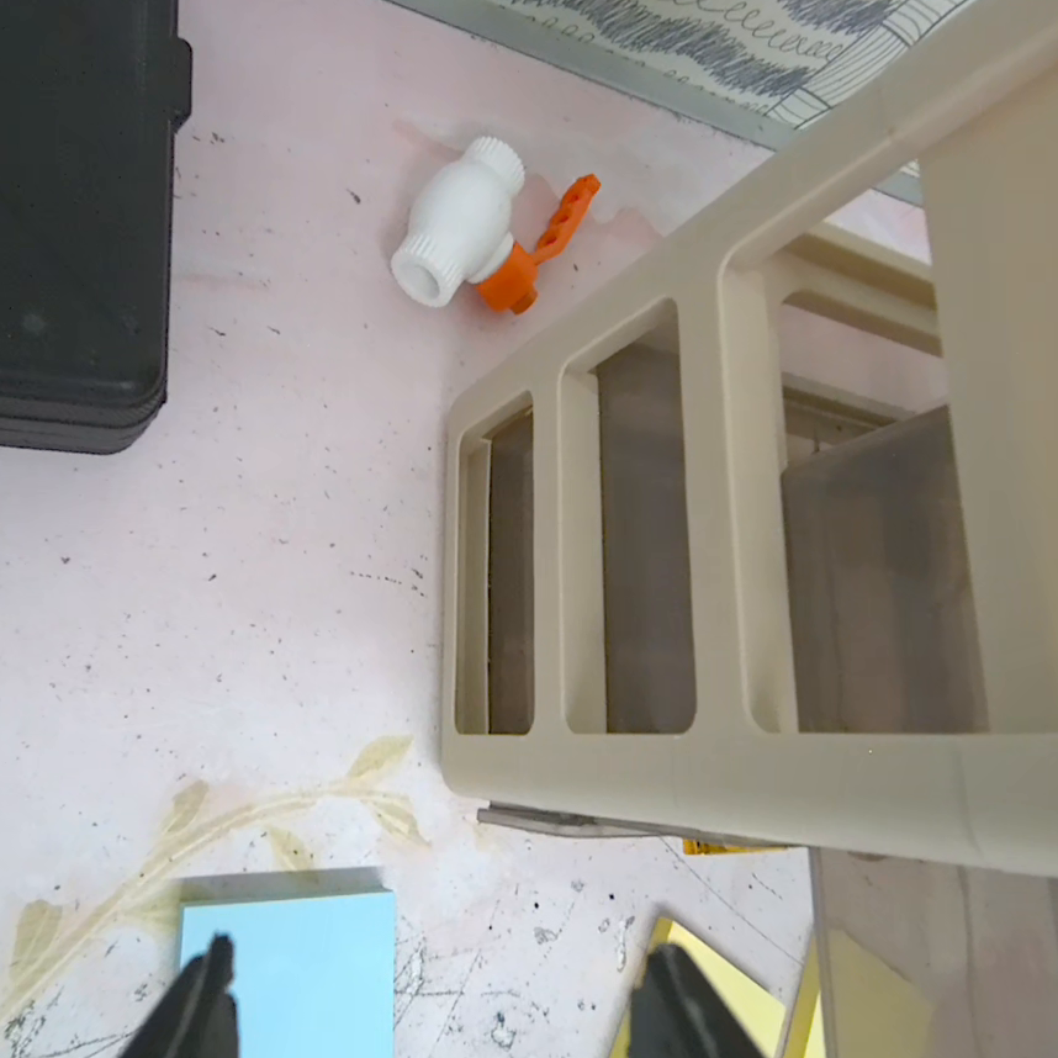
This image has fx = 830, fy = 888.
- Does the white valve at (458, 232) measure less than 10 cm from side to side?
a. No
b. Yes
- b
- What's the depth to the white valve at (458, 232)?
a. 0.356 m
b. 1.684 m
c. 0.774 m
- a
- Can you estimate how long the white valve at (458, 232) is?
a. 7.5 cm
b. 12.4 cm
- a
